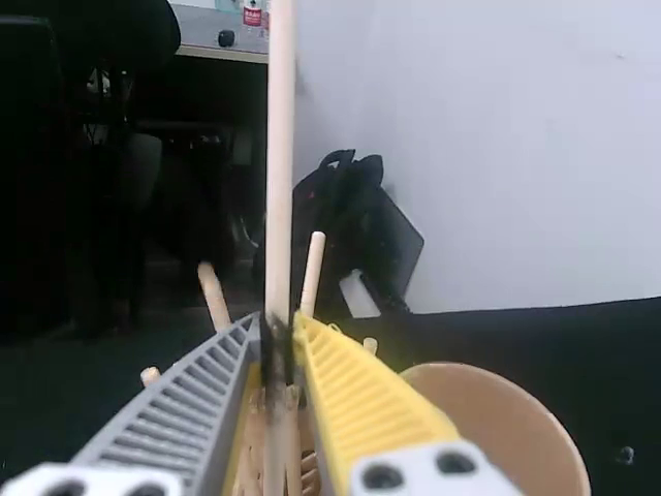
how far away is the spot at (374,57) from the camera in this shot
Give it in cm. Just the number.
108.9
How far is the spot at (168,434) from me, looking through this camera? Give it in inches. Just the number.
3.3
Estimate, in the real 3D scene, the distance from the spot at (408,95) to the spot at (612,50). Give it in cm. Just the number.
43.2
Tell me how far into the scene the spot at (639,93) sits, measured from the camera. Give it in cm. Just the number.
60.5
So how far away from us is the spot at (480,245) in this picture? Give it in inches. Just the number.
34.0
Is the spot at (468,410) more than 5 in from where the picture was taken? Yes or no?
yes
